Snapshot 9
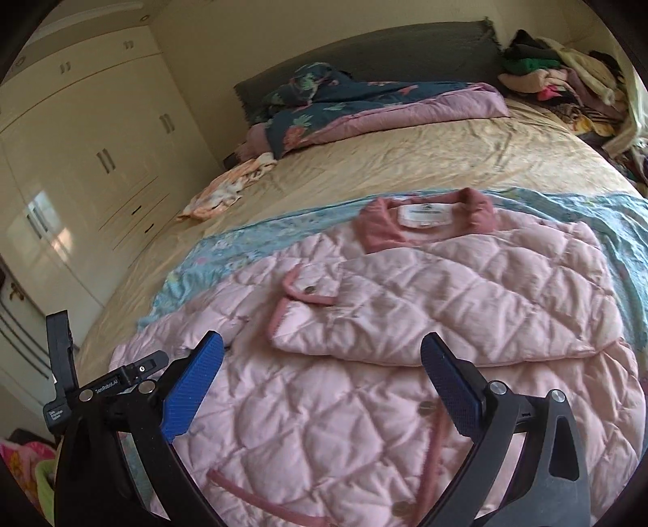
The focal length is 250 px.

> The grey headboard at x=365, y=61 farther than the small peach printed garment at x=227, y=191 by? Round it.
Approx. 0.31 m
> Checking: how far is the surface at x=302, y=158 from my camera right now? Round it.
Approx. 1.05 m
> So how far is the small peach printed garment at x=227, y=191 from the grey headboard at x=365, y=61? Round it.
Approx. 1.36 m
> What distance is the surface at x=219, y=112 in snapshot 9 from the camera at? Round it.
Approx. 2.01 m
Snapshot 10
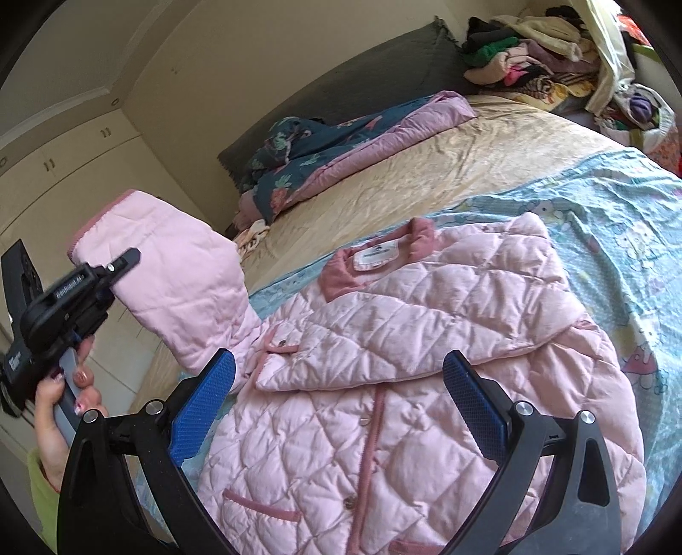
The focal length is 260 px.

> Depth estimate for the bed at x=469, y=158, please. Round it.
Approx. 0.63 m
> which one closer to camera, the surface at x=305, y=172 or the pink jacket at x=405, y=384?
The pink jacket at x=405, y=384
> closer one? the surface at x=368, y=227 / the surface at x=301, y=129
The surface at x=368, y=227
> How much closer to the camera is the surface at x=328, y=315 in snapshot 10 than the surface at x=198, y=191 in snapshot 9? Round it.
1.85 m
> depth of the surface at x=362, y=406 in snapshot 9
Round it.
Approx. 0.20 m
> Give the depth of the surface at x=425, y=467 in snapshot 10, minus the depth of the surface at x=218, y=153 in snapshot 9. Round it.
-2.20 m
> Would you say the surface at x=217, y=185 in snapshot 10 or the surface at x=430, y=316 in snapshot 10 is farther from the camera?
The surface at x=217, y=185 in snapshot 10
